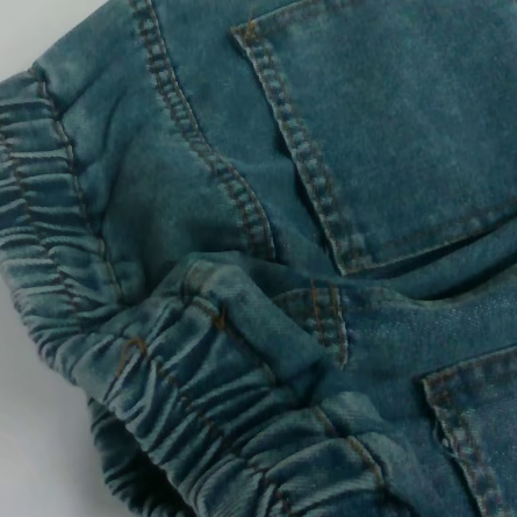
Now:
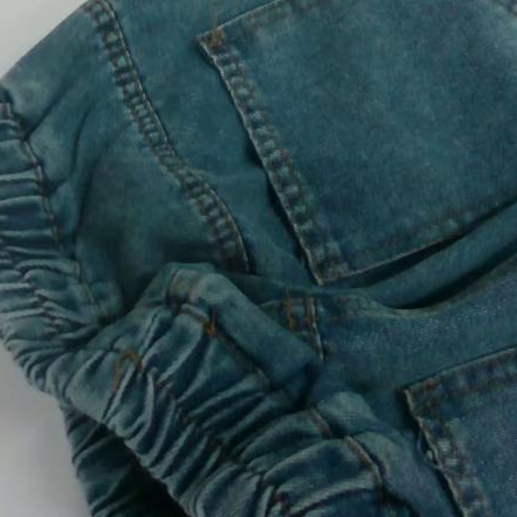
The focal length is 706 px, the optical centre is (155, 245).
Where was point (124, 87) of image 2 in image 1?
[158, 74]
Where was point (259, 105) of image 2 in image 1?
[290, 98]
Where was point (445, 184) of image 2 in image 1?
[470, 183]
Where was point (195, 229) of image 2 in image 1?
[225, 212]
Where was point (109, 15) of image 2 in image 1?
[147, 3]
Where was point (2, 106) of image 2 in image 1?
[38, 85]
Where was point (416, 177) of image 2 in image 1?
[442, 175]
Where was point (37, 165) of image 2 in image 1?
[68, 144]
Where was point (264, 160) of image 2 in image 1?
[293, 152]
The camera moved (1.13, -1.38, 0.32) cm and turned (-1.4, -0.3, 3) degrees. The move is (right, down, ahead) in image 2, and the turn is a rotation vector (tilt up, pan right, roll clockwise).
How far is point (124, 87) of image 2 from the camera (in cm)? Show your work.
Same point in image 1: (158, 74)
Lens distortion: small
Without the rotation = (158, 74) rotated by (1.4, 0.3, -3) degrees = (152, 56)
Disparity in y = 56 - 87 = -31 px
Pixels from centre = 56 - 245 = -189 px
Depth = (focal length * move down - pixels from centre * move ahead) / disparity = (706 * (-1.38) - (-189) * 0.32) / (-31) = (-974.28 - (-60.48)) / (-31) = -913.8 / (-31) = 29.5 cm
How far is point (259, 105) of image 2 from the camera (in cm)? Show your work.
Same point in image 1: (290, 98)
Lens distortion: small
Without the rotation = (290, 98) rotated by (1.4, 0.3, -3) degrees = (286, 73)
Disparity in y = 73 - 105 = -32 px
Pixels from centre = 73 - 245 = -172 px
Depth = (focal length * move down - pixels from centre * move ahead) / disparity = (706 * (-1.38) - (-172) * 0.32) / (-32) = (-974.28 - (-55.04)) / (-32) = -919.24 / (-32) = 28.7 cm
